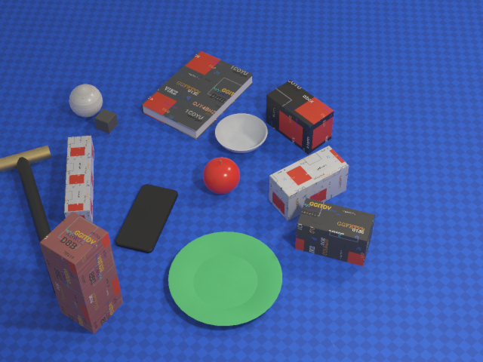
the plate at <225, 278> width, estimated (m): 0.19
the box at <308, 182> overall length (m): 0.15
the box at <308, 182> range from camera (m): 1.51
width of the box at <308, 182> in scene (m): 0.08
the bowl at <241, 133> real width (m): 0.10
the book at <197, 94> to the bowl at <241, 133> straight line (m): 0.13
